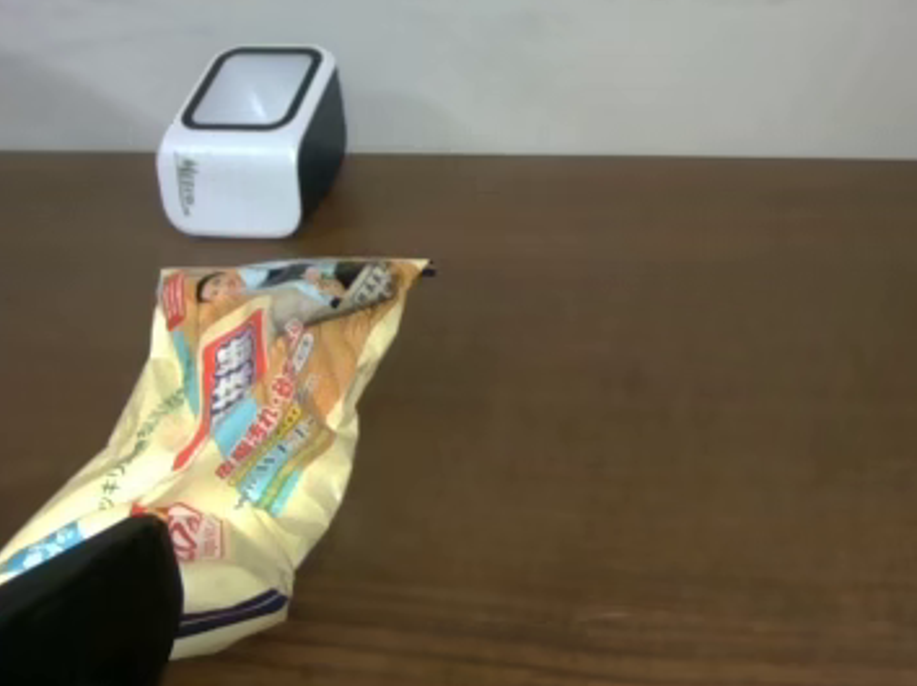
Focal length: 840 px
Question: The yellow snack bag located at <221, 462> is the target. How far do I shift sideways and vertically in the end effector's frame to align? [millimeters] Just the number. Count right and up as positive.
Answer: [-134, -126]

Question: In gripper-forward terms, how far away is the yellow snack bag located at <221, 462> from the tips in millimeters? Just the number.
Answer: 177

